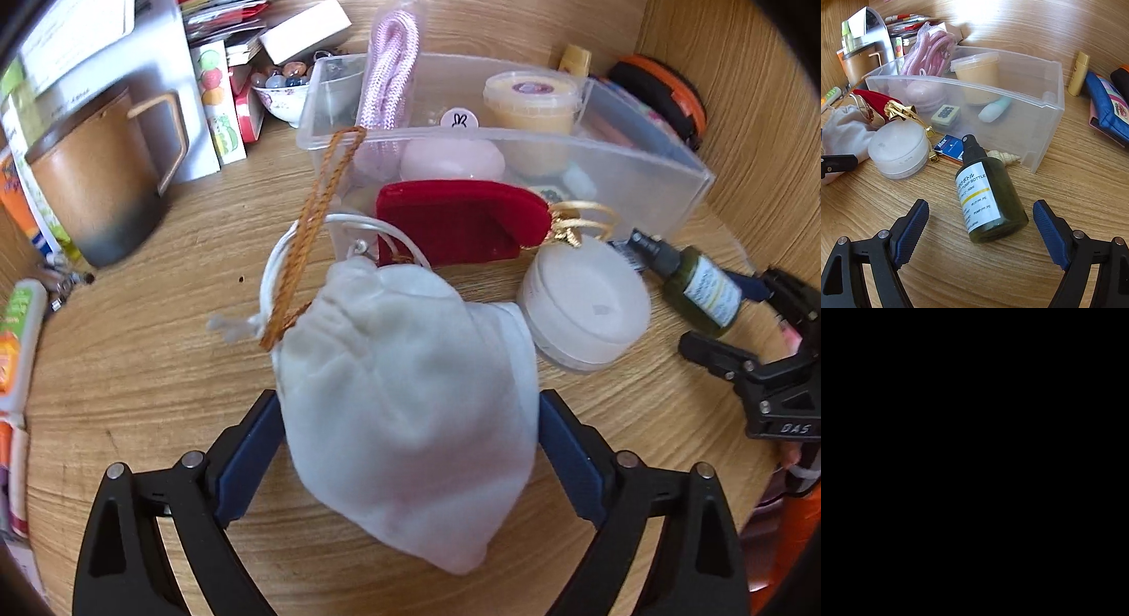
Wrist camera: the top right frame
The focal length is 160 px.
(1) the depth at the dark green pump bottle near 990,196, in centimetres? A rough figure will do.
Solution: The distance between the lens and the dark green pump bottle near 990,196 is 9 cm.
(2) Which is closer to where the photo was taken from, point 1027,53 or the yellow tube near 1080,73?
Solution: In this photo, of point 1027,53 and the yellow tube near 1080,73, the one closer to the camera is the yellow tube near 1080,73.
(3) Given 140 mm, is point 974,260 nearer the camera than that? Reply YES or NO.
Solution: YES
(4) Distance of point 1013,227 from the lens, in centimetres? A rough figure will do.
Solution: Relative to the camera, point 1013,227 sits at a depth of 9 cm.
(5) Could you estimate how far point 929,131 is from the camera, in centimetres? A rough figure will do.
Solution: Relative to the camera, point 929,131 sits at a depth of 16 cm.
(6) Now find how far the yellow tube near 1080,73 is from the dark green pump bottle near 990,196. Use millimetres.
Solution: Straight-line distance, the dark green pump bottle near 990,196 to the yellow tube near 1080,73: 311 mm.
